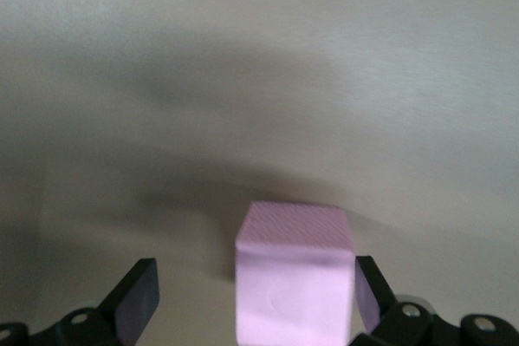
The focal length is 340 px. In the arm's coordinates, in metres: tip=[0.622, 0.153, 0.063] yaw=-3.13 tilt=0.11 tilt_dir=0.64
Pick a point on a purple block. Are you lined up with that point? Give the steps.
Purple block: pixel (295, 251)
Spot straight below the gripper: (259, 252)
Gap right in the picture ~ 0.018 m
Gap up in the picture ~ 0.002 m
Picture right, in the arm's axes = (cos(yaw), sin(yaw)) = (cos(-3.13), sin(-3.13)) = (-1.000, -0.012)
Picture up, in the arm's axes = (-sin(yaw), cos(yaw)) = (0.012, -1.000)
Move = gap right * picture right + gap up * picture up = 0.018 * (-1.000, -0.012) + 0.002 * (0.012, -1.000) = (-0.018, -0.002) m
New position = tip + move = (0.622, 0.153) + (-0.018, -0.002) = (0.604, 0.151) m
Distance to move = sqrt((-0.018)**2 + (-0.002)**2) = 0.018 m
Lined up (within 0.02 m)? 0.018 < 0.02, so yes
